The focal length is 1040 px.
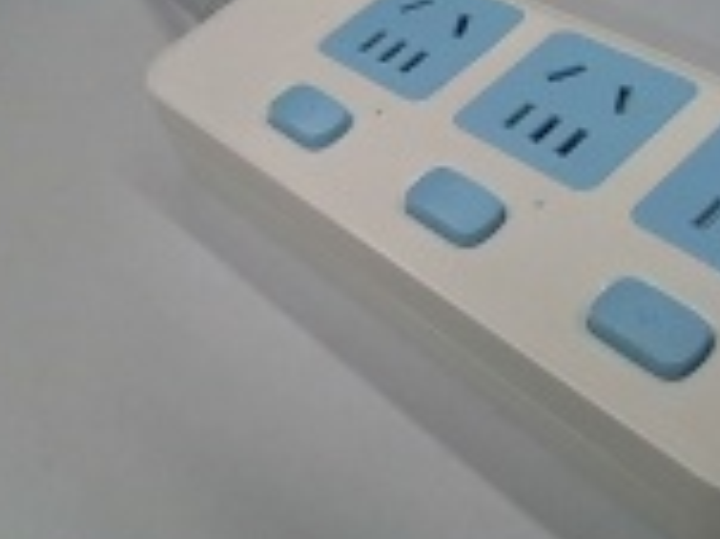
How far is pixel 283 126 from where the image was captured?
216mm

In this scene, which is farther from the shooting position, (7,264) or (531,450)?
(7,264)

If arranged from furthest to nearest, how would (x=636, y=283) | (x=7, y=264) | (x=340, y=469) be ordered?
(x=7, y=264)
(x=340, y=469)
(x=636, y=283)

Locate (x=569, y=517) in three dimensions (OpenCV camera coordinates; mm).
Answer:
(35, 42, 184)

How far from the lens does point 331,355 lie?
0.704 ft

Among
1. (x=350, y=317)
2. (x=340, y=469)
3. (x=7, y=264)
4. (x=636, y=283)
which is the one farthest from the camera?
(x=7, y=264)

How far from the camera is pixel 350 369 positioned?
0.694 ft

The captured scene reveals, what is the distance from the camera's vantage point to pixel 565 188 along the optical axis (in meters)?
0.19

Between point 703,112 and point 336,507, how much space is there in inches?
3.88

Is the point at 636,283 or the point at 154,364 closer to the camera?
the point at 636,283

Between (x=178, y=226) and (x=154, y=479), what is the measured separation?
0.07m

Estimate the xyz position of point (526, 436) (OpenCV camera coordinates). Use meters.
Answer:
(0.029, 0.030, 0.194)

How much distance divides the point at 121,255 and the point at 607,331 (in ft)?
0.40

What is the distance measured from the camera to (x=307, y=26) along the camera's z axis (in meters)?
0.24

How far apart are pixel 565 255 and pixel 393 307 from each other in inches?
1.52

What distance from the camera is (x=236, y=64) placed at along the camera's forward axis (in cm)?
23.4

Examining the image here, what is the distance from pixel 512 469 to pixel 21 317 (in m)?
0.12

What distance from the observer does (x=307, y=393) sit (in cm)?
21.0

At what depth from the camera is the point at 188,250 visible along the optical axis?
9.50 inches

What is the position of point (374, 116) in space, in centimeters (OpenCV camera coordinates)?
(0.2, -3.1, 21.3)

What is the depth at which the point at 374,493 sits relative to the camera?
0.19 metres

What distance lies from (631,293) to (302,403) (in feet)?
0.23

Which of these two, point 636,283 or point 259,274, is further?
point 259,274
